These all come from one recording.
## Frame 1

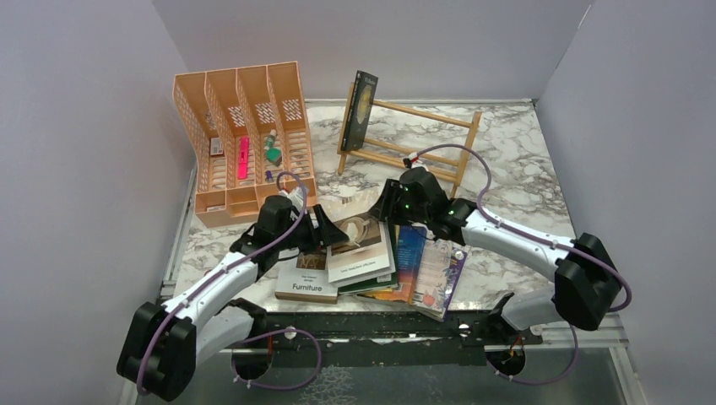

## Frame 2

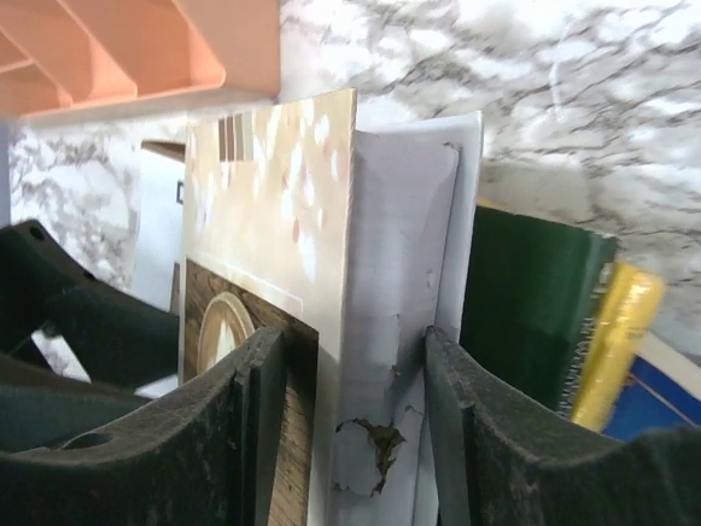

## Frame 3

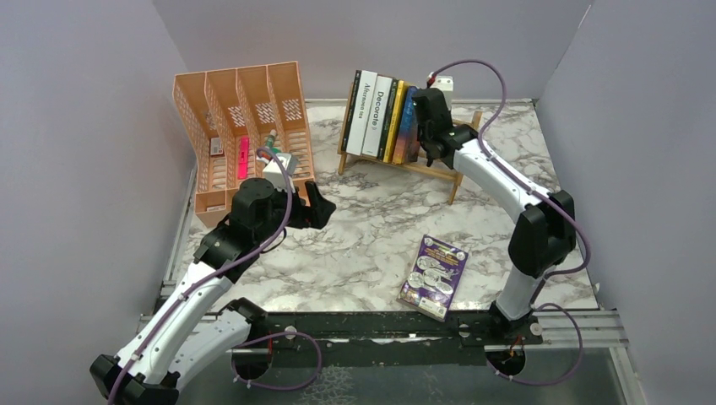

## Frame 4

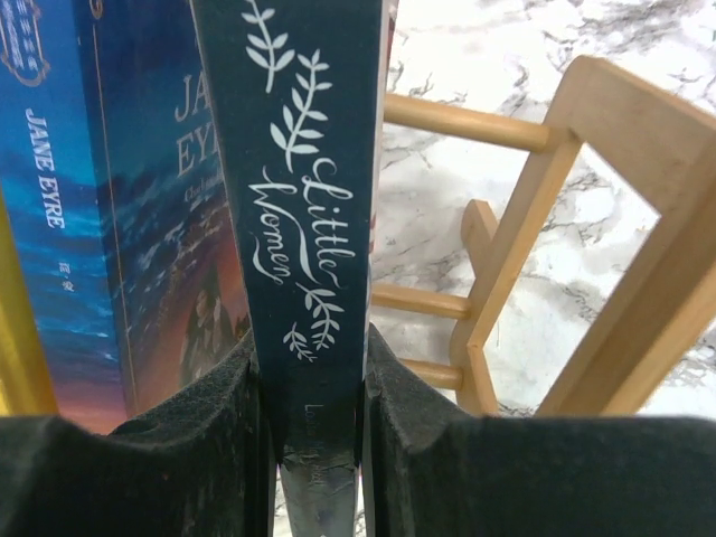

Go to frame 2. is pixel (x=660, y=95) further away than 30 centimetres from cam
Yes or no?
no
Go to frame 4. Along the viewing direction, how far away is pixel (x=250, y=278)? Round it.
about 8 centimetres
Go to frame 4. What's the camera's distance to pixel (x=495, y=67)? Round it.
about 40 centimetres
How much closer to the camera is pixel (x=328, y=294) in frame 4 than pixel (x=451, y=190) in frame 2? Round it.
5 centimetres
